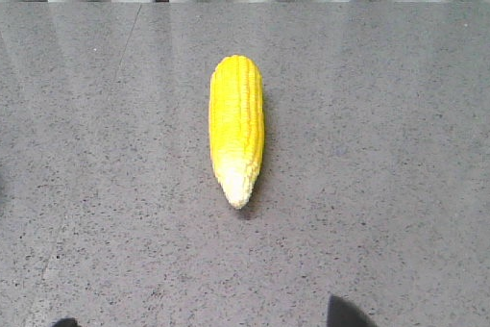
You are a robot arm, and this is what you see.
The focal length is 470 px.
What would you say the width of the corn at (235, 95) is, in cm? No need to be exact. Don't use digits.
Four centimetres
What distance is the corn at (235, 95) from the camera at, in cm? No need to be exact. Don't use digits.
Forty-one centimetres
